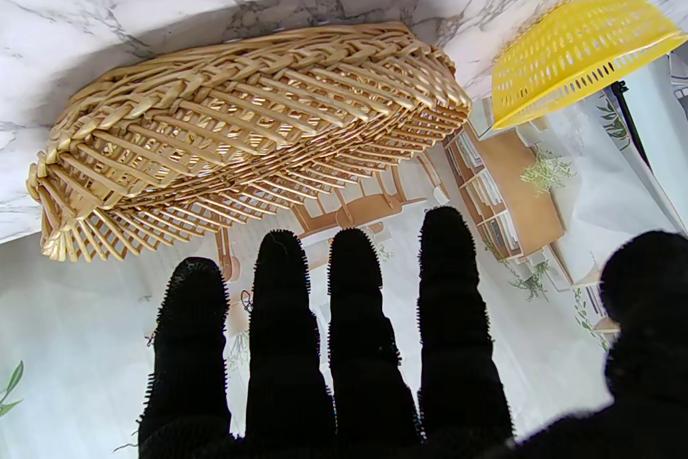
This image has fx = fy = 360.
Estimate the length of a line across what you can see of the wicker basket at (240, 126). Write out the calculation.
True size ≈ 26.6 cm
Opposite edges: (27, 189), (454, 70)
Size in pixels = sqrt((454 - 27)^2 + (189 - 70)^2) = 443 px
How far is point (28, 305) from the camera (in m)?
0.539
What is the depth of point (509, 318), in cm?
89.7
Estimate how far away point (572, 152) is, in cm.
109.3
